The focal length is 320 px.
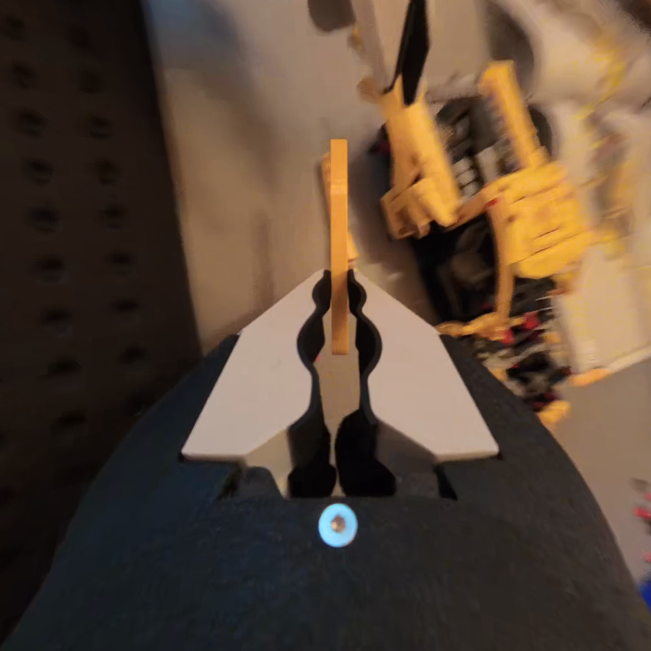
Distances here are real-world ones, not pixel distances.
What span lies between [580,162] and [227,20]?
0.981 ft

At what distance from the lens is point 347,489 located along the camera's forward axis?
199 millimetres

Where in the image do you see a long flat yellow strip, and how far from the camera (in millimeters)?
(339, 216), 145 millimeters

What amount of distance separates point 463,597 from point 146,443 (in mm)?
62

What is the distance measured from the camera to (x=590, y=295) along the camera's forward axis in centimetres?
28.7

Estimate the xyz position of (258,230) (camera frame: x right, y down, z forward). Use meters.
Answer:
(-0.039, -0.057, 0.188)

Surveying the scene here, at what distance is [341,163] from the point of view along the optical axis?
0.145m

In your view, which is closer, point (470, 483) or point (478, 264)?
point (470, 483)

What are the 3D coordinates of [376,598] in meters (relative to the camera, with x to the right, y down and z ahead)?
(0.007, 0.036, 0.044)

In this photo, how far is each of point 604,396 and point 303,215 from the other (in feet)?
1.052

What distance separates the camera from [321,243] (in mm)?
201

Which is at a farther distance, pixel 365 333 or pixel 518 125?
pixel 518 125

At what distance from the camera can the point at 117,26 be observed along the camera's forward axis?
15.2 cm

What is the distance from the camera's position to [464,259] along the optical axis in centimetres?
21.4

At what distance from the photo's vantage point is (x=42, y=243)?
0.137m

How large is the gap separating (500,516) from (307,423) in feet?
0.131

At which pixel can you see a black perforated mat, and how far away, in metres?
(48, 216), 0.138 metres

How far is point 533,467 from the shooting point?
0.061 m

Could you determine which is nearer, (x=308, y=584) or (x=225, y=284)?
(x=308, y=584)
